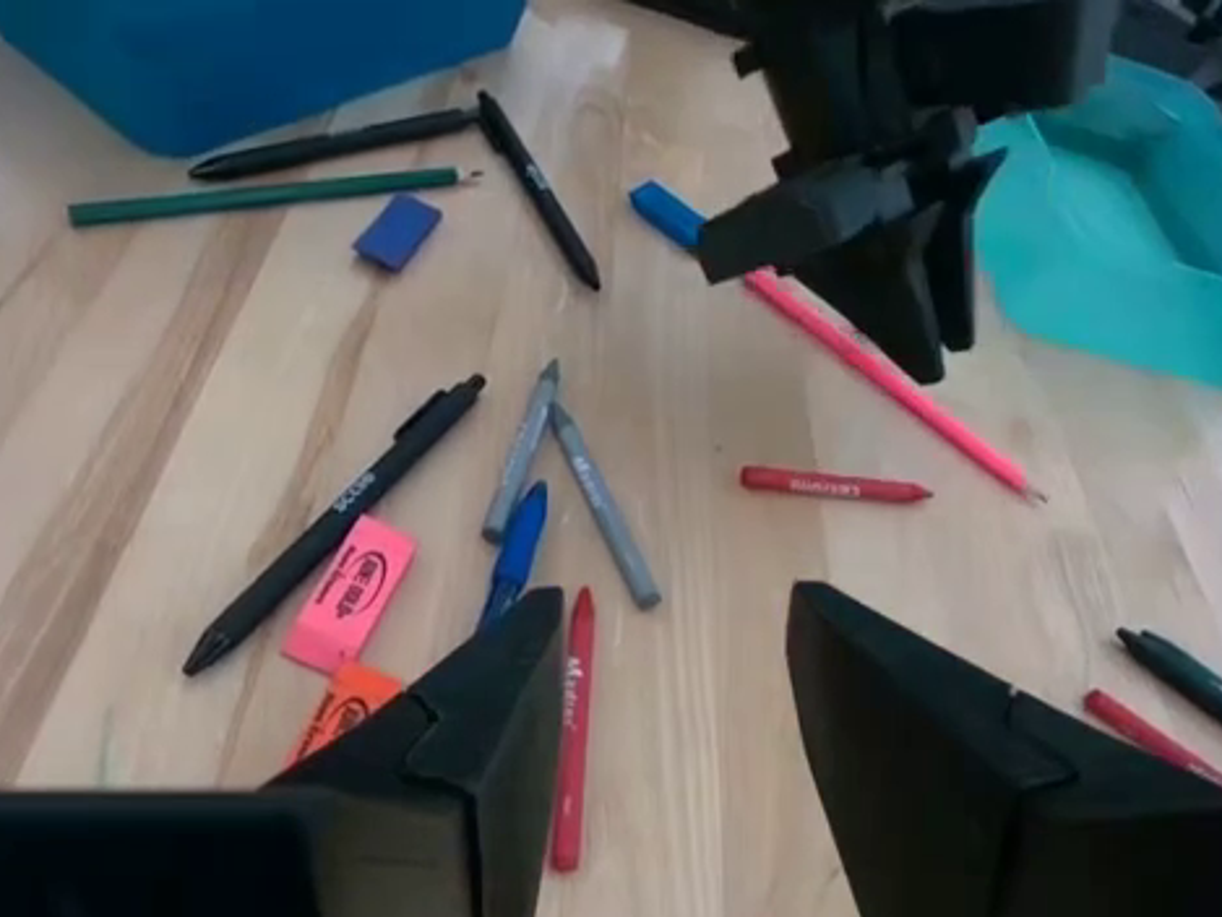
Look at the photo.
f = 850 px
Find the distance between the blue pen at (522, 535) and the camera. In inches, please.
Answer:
11.0 in
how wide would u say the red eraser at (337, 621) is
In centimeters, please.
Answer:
2.0 cm
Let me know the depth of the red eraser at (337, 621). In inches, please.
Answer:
9.8 in
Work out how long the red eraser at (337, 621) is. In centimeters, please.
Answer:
4.9 cm
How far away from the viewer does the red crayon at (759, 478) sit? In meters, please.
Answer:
0.331 m
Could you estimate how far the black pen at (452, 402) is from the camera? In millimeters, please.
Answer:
305 mm
